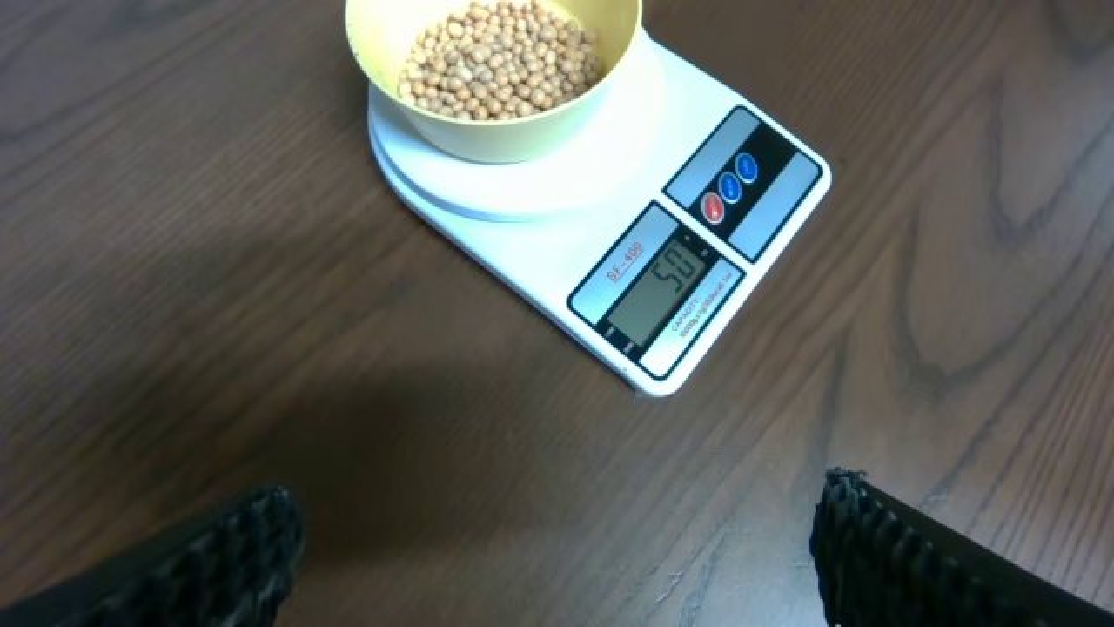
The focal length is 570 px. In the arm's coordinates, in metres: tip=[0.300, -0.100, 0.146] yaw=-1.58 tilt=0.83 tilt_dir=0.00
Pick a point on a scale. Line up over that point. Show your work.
Scale: pixel (636, 227)
Going straight down, the gripper lands at: (560, 529)
Error right in the picture ≈ 0.034 m
Error up in the picture ≈ 0.130 m
Picture right, in the arm's axes = (cos(yaw), sin(yaw)) = (cos(-1.58), sin(-1.58)) = (-0.009, -1.000)
Picture up, in the arm's axes = (-sin(yaw), cos(yaw)) = (1.000, -0.009)
Move = error right × picture right + error up × picture up = 0.034 × (-0.009, -1.000) + 0.130 × (1.000, -0.009) = (0.130, -0.035) m
New position = tip + move = (0.300, -0.100) + (0.130, -0.035) = (0.430, -0.135) m
Distance to move = √(0.130² + (-0.035)²) = 0.135 m
Lined up already (within 0.02 m)? 0.135 ≥ 0.02, so no
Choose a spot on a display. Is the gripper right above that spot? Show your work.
Display: pixel (674, 272)
Going straight down, the gripper lands at: (560, 529)
Error right in the picture ≈ 0.051 m
Error up in the picture ≈ 0.109 m
Picture right, in the arm's axes = (cos(yaw), sin(yaw)) = (cos(-1.58), sin(-1.58)) = (-0.009, -1.000)
Picture up, in the arm's axes = (-sin(yaw), cos(yaw)) = (1.000, -0.009)
Move = error right × picture right + error up × picture up = 0.051 × (-0.009, -1.000) + 0.109 × (1.000, -0.009) = (0.109, -0.052) m
New position = tip + move = (0.300, -0.100) + (0.109, -0.052) = (0.409, -0.152) m
Distance to move = √(0.109² + (-0.052)²) = 0.121 m
Lined up (within 0.02 m)? 0.121 ≥ 0.02, so no
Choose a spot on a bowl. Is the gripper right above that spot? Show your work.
Bowl: pixel (540, 133)
Going straight down, the gripper lands at: (560, 529)
Error right in the picture ≈ -0.008 m
Error up in the picture ≈ 0.144 m
Picture right, in the arm's axes = (cos(yaw), sin(yaw)) = (cos(-1.58), sin(-1.58)) = (-0.009, -1.000)
Picture up, in the arm's axes = (-sin(yaw), cos(yaw)) = (1.000, -0.009)
Move = error right × picture right + error up × picture up = -0.008 × (-0.009, -1.000) + 0.144 × (1.000, -0.009) = (0.144, 0.007) m
New position = tip + move = (0.300, -0.100) + (0.144, 0.007) = (0.444, -0.093) m
Distance to move = √(0.144² + 0.007²) = 0.144 m
Lined up (within 0.02 m)? 0.144 ≥ 0.02, so no
